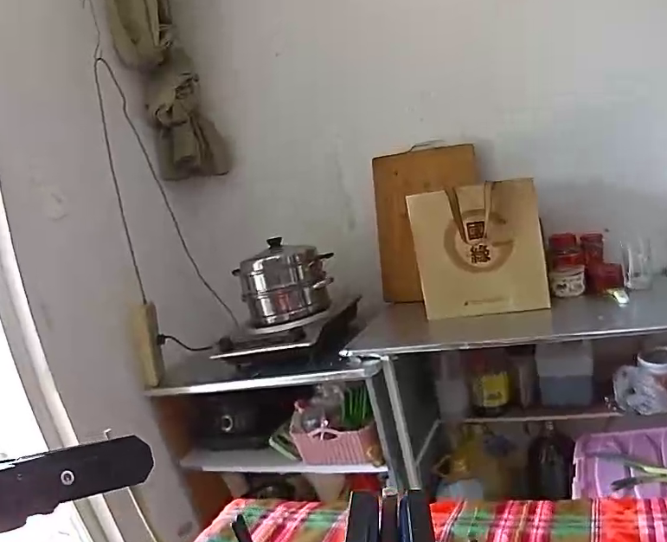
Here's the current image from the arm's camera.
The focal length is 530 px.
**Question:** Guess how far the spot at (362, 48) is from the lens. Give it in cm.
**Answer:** 155.0 cm.

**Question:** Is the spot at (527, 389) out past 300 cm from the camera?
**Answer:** No.

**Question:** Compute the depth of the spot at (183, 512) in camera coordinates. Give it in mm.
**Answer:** 1519 mm.

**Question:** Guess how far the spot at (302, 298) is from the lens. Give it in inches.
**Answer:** 56.7 in.

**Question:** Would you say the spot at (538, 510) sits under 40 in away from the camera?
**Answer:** Yes.

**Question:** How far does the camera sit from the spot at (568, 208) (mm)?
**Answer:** 1400 mm.

